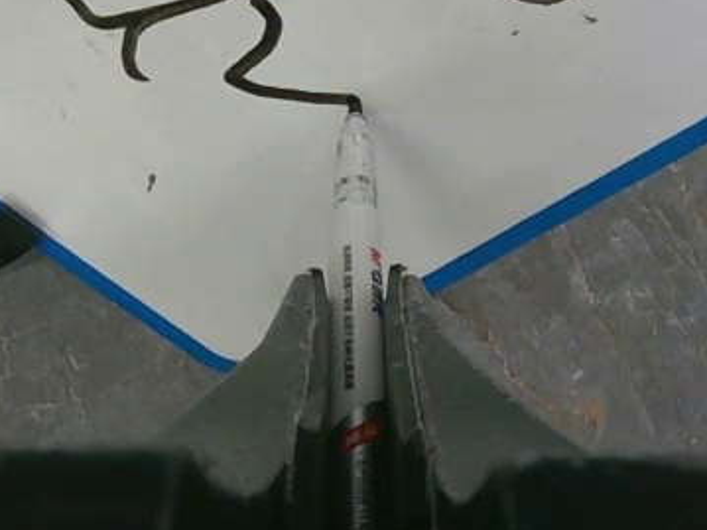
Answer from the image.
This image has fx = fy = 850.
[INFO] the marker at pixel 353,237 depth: 6.0 in.
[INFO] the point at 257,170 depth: 8.0 in.
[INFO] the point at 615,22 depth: 6.5 in.
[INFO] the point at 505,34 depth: 6.7 in.
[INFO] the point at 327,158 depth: 7.8 in.
